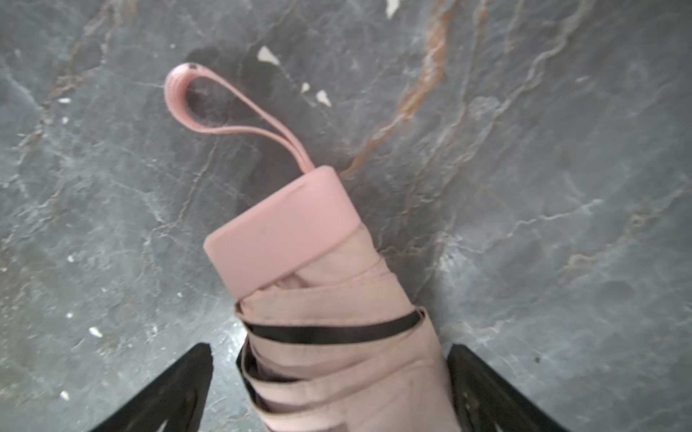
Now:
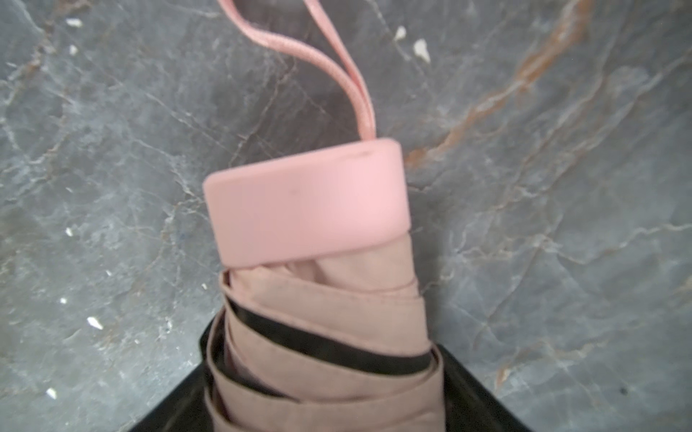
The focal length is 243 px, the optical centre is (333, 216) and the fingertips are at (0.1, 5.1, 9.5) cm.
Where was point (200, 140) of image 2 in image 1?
[165, 179]
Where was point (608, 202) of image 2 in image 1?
[490, 201]
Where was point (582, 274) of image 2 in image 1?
[482, 261]
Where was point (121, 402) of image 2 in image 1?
[121, 399]
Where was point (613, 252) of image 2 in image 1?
[502, 241]
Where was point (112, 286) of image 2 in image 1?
[107, 300]
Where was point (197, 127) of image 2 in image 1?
[161, 169]
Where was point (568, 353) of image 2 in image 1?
[484, 330]
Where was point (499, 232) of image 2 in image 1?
[407, 232]
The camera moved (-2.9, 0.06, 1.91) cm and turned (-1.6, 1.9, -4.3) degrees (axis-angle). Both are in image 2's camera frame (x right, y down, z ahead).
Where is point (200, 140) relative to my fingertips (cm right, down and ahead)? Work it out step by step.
In image 1: (165, 179)
Lens distortion: small
With the camera's turn undone = (165, 179) rotated by (1.6, -1.9, 4.3) degrees = (155, 158)
Disparity in x = 155 − 200 = -45 px
Pixels from centre = 155 − 333 = -178 px
Depth = (focal length × move right − pixels from centre × move ahead) / disparity = (243 × (-2.9) − (-178) × 1.91) / (-45) = (-704.7 − (-339.98)) / (-45) = -364.72 / (-45) = 8.1 cm
Right of the camera = (x − centre x) × depth / focal length = (200 − 333) × 8.1 / 243 = -4.4 cm
Down from the camera = (y − centre y) × depth / focal length = (140 − 216) × 8.1 / 243 = -2.5 cm
Offset = (right, down, depth) − fingertips = (-4.4, -2.5, 8.1) − (0.1, 5.1, 9.5) = (-4.5, -7.6, -1.4) cm
Would the fingertips close on that exact spot? no
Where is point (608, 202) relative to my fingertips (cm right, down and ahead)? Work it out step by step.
In image 1: (490, 201)
Lens distortion: small
With the camera's turn undone = (490, 201) rotated by (1.6, -1.9, 4.3) degrees = (480, 206)
Disparity in x = 480 − 608 = -128 px
Pixels from centre = 480 − 333 = 147 px
Depth = (focal length × move right − pixels from centre × move ahead) / disparity = (243 × (-2.9) − 147 × 1.91) / (-128) = (-704.7 − 280.77) / (-128) = -985.47 / (-128) = 7.7 cm
Right of the camera = (x − centre x) × depth / focal length = (608 − 333) × 7.7 / 243 = 8.7 cm
Down from the camera = (y − centre y) × depth / focal length = (202 − 216) × 7.7 / 243 = -0.4 cm
Offset = (right, down, depth) − fingertips = (8.7, -0.4, 7.7) − (0.1, 5.1, 9.5) = (8.6, -5.5, -1.8) cm
Would the fingertips close on that exact spot? no
